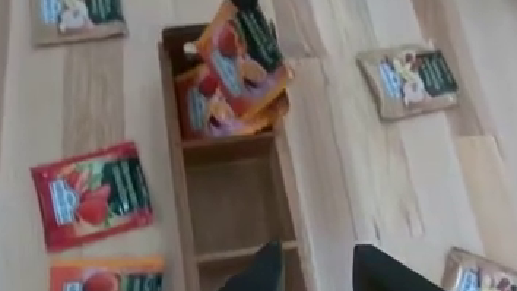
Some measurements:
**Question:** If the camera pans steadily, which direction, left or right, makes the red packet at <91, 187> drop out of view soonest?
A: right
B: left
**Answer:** A

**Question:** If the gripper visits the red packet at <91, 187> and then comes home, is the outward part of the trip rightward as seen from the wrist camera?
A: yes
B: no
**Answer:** B

